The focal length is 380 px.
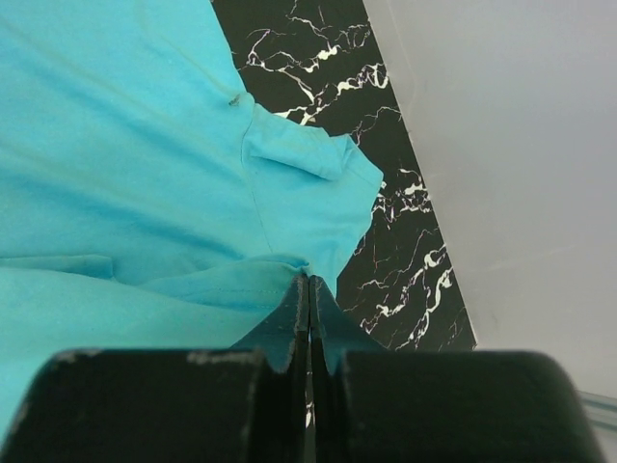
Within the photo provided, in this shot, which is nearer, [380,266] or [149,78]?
[149,78]

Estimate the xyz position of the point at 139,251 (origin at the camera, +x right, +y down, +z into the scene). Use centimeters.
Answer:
(-10.5, 0.9, 22.8)

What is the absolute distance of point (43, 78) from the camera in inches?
7.89

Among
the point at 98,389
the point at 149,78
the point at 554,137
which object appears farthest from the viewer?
the point at 554,137

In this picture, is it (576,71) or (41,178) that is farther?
(576,71)

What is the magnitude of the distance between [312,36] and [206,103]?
0.455 ft

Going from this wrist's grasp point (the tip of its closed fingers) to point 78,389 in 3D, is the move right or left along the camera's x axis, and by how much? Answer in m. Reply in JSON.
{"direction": "left", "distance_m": 0.018}

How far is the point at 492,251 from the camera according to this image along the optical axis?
0.439 m

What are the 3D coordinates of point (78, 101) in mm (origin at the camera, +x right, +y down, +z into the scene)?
(-132, -75, 211)

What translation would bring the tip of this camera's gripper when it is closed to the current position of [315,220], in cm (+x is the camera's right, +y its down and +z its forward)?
(0.5, -3.2, 17.6)

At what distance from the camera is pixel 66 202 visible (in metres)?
0.203

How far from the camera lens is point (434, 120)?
40.8 cm

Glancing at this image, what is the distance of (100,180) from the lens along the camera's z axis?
0.706 feet

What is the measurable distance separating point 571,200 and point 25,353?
0.435 m

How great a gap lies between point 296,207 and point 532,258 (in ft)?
0.912

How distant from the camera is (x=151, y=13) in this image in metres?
0.241

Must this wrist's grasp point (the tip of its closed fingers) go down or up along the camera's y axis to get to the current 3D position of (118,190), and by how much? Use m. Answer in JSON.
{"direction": "up", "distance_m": 0.046}

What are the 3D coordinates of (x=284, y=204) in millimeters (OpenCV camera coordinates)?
(-22, -25, 304)

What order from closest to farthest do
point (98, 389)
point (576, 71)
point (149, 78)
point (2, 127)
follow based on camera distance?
point (98, 389)
point (2, 127)
point (149, 78)
point (576, 71)

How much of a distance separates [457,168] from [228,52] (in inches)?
10.64

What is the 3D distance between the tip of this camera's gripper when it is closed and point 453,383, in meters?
0.118

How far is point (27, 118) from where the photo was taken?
19.4 centimetres

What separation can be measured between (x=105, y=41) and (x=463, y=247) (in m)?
0.411

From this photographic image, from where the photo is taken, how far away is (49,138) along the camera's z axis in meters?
0.200

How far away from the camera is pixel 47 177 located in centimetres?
19.8

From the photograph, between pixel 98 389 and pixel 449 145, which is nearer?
pixel 98 389

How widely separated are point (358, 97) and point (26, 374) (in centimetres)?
33.8
